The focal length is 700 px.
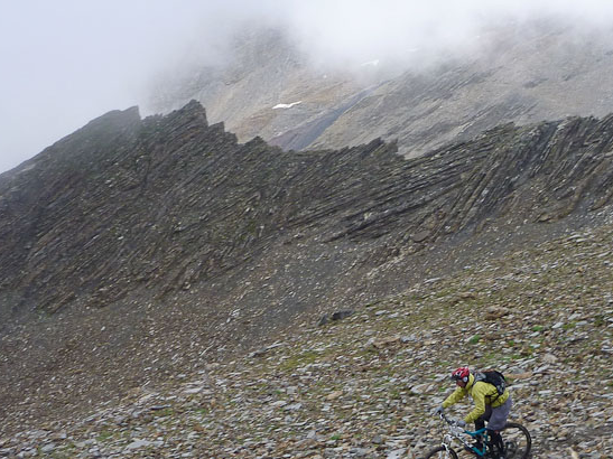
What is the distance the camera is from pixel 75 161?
56.8 m

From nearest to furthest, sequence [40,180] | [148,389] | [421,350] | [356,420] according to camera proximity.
[356,420]
[421,350]
[148,389]
[40,180]

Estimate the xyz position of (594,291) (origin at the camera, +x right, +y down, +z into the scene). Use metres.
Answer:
(10.03, 2.16, 23.69)

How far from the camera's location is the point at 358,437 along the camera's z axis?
1821cm

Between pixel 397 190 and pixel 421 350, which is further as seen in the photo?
pixel 397 190

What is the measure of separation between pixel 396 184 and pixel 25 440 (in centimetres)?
2833

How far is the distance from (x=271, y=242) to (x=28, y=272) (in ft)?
54.3

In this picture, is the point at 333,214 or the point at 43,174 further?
the point at 43,174

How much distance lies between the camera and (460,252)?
120 feet

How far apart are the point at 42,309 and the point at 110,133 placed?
65.9 feet

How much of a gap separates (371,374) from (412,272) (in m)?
13.9

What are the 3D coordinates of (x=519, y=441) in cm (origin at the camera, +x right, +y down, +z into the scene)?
(450, 449, 1441)

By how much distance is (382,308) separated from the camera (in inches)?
1226

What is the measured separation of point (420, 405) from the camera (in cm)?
1940

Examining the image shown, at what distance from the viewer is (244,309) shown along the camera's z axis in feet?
124

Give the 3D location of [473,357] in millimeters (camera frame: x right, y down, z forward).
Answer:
(5334, 4100, 21934)

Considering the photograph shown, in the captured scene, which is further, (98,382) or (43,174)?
(43,174)

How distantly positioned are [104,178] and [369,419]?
131ft

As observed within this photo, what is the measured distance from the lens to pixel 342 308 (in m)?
34.7

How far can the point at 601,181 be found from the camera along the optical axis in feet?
124

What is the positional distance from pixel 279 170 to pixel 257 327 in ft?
60.5

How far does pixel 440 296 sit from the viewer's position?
30057mm

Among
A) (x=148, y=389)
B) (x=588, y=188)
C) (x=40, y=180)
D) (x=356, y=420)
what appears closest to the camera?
(x=356, y=420)
